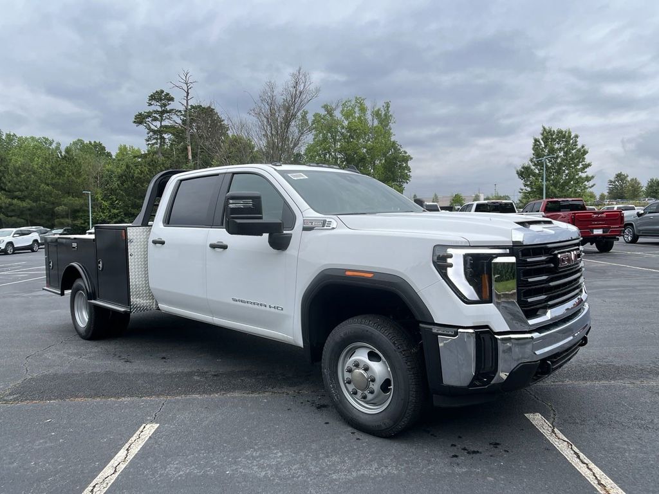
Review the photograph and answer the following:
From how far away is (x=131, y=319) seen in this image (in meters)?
8.02

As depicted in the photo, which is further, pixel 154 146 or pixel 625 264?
pixel 154 146

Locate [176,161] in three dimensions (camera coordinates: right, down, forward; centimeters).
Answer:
(-1198, -668, 4038)

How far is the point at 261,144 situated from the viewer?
23172 millimetres

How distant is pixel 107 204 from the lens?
46.2 metres

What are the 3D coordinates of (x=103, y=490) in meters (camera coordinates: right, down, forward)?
(-1.28, 1.38, 2.91)

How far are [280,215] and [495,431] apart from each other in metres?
2.31

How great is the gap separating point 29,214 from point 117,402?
56887mm

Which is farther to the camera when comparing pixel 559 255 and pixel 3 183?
pixel 3 183

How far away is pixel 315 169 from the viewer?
4930mm

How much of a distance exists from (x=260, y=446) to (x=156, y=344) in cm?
334

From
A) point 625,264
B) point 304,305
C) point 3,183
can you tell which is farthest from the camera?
point 3,183

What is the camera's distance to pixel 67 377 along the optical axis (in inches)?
198

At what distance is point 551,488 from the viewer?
9.29 ft

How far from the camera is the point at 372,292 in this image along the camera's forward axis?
3604 millimetres

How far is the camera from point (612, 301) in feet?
28.2

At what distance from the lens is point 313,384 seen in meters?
4.72

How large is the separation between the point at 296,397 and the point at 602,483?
7.67 feet

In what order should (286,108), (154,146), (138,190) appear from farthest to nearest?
1. (154,146)
2. (138,190)
3. (286,108)

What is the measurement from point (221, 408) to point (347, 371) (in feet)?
3.84

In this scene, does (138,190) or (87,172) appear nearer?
(138,190)

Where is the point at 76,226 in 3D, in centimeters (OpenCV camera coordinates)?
(-2603, -208, 5294)

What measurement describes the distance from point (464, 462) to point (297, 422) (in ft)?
4.12
